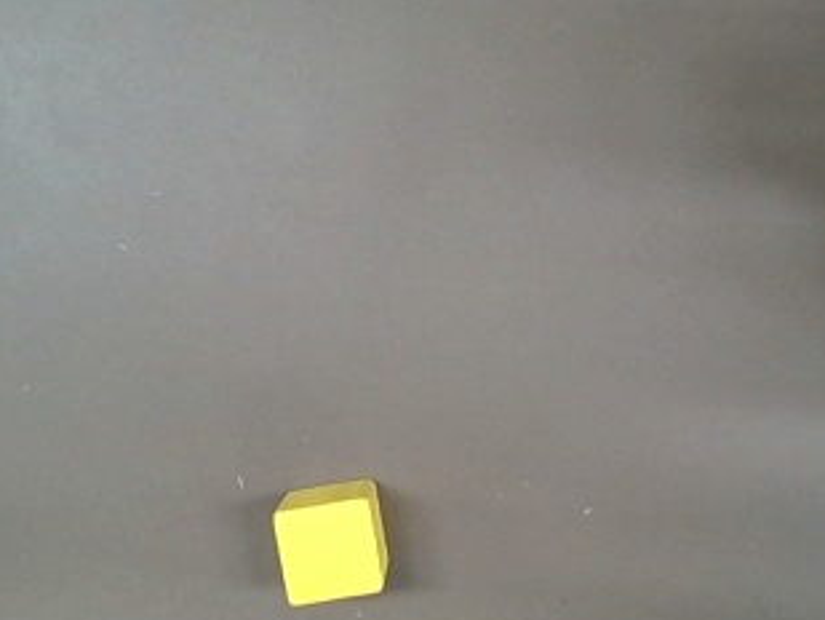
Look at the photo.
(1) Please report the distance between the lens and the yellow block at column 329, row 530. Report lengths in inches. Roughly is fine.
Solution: Around 20 inches.
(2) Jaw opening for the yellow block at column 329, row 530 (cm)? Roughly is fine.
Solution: Around 5 centimetres.
